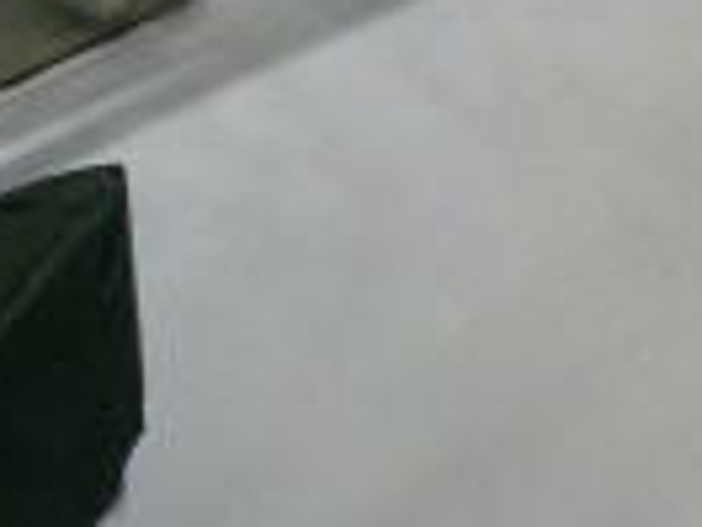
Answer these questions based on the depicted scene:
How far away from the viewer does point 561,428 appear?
195 millimetres

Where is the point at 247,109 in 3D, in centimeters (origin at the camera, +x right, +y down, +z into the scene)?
(-2.0, -3.1, 23.4)

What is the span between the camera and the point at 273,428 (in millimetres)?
193

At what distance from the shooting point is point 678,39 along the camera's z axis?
0.252 m

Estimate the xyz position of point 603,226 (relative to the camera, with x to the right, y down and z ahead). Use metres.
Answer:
(0.049, -0.007, 0.220)

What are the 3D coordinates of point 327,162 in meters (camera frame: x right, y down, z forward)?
(-0.004, -0.020, 0.227)

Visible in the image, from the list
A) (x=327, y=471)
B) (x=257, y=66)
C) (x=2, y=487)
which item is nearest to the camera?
(x=2, y=487)

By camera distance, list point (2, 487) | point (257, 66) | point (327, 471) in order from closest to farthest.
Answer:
point (2, 487) < point (327, 471) < point (257, 66)

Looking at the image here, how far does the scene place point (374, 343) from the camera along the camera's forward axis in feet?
0.666

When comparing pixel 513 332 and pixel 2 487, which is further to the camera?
pixel 513 332

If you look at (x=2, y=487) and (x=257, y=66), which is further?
(x=257, y=66)

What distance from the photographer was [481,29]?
0.824ft

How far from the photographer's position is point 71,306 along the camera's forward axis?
0.283ft

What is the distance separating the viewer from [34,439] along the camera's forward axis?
81mm

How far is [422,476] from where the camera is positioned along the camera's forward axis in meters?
0.189

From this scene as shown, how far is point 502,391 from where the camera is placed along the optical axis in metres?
0.198

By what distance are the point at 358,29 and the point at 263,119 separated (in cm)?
3.4

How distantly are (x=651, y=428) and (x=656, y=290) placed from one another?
2.9 centimetres

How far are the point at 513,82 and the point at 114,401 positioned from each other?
0.162 meters

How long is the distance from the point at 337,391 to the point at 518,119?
0.240 ft

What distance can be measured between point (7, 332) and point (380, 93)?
169 mm

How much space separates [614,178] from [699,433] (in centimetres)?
5.6
